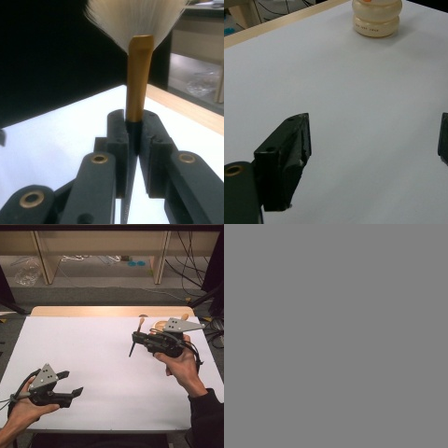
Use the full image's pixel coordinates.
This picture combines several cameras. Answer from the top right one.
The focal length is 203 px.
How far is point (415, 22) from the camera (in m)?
0.48
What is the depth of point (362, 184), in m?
0.22
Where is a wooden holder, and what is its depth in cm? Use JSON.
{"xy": [377, 18], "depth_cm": 39.3}
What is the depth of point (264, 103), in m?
0.30
